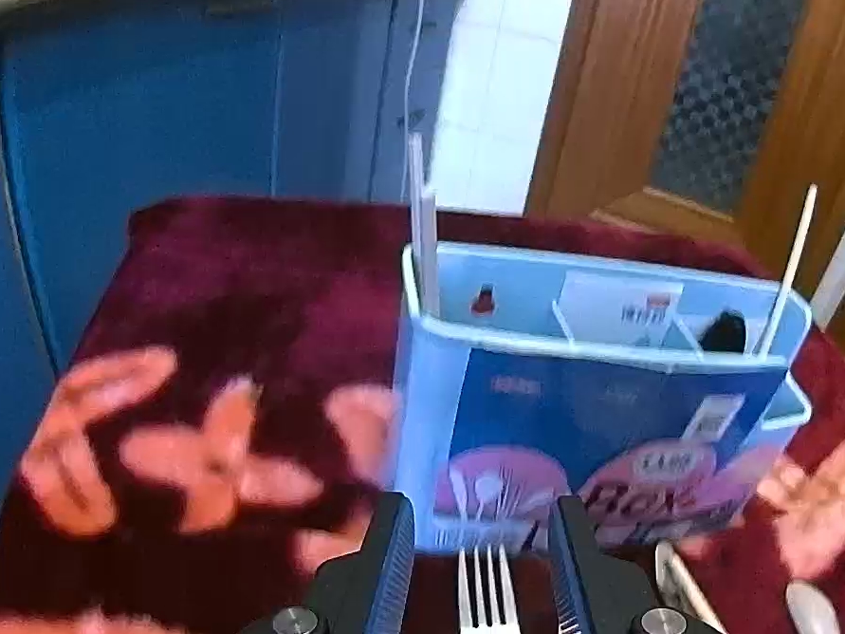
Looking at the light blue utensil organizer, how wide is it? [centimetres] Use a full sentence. Measured across, the light blue utensil organizer comes to 11.2 centimeters.
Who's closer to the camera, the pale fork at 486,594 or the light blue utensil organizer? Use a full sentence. In the comparison between the pale fork at 486,594 and the light blue utensil organizer, the closer to the camera is the light blue utensil organizer.
